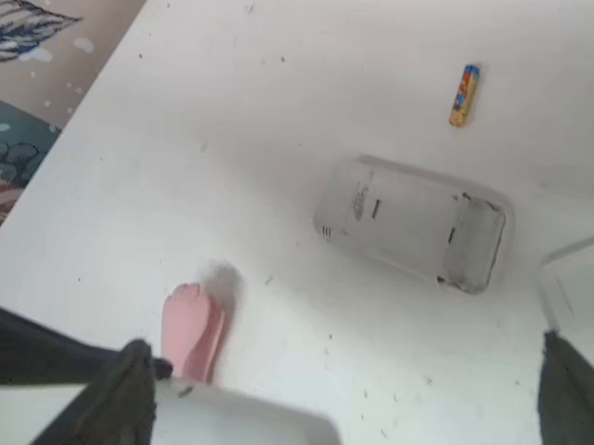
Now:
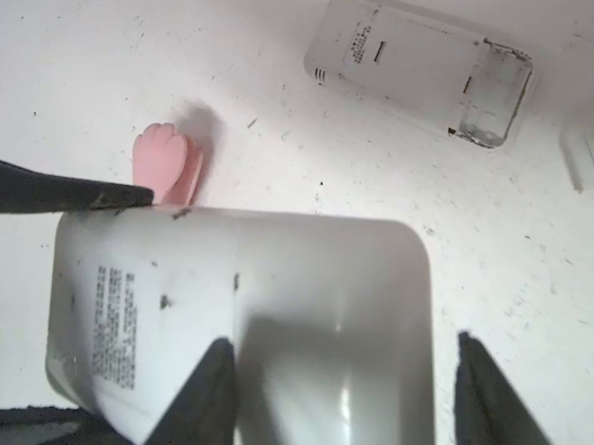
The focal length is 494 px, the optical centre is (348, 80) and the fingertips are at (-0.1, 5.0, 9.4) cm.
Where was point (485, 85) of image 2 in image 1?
[466, 235]
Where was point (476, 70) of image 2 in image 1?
[458, 222]
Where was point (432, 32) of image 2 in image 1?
[420, 189]
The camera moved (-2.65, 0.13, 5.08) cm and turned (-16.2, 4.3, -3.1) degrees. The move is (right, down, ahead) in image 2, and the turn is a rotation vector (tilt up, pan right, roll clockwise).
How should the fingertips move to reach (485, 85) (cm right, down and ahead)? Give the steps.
Match in image 1: (466, 235)
Lens distortion: small
Without the rotation = (466, 235) rotated by (16.2, -4.3, 3.1) degrees = (418, 94)
Parallax in x = 418 − 485 = -67 px
Pixels from centre = 418 − 348 = 70 px
Depth = (focal length × move right − pixels from centre × move ahead) ÷ parallax = (494 × (-2.65) − 70 × 5.08) ÷ (-67) = (-1309.1 − 355.6) ÷ (-67) = -1664.7 ÷ (-67) = 24.8 cm
Right of the camera = (x − centre x) × depth ÷ focal length = (485 − 348) × 24.8 ÷ 494 = 6.9 cm
Down from the camera = (y − centre y) × depth ÷ focal length = (85 − 80) × 24.8 ÷ 494 = 0.3 cm
Offset = (right, down, depth) − fingertips = (6.9, 0.3, 24.8) − (-0.1, 5.0, 9.4) = (7.0, -4.7, 15.4) cm
Between the fingers? no
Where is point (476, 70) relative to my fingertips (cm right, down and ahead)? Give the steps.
Match in image 1: (458, 222)
Lens distortion: small
Without the rotation = (458, 222) rotated by (16.2, -4.3, 3.1) degrees = (412, 82)
Parallax in x = 412 − 476 = -64 px
Pixels from centre = 412 − 348 = 64 px
Depth = (focal length × move right − pixels from centre × move ahead) ÷ parallax = (494 × (-2.65) − 64 × 5.08) ÷ (-64) = (-1309.1 − 325.12) ÷ (-64) = -1634.22 ÷ (-64) = 25.5 cm
Right of the camera = (x − centre x) × depth ÷ focal length = (476 − 348) × 25.5 ÷ 494 = 6.6 cm
Down from the camera = (y − centre y) × depth ÷ focal length = (70 − 80) × 25.5 ÷ 494 = -0.5 cm
Offset = (right, down, depth) − fingertips = (6.6, -0.5, 25.5) − (-0.1, 5.0, 9.4) = (6.7, -5.5, 16.1) cm
Between the fingers? no
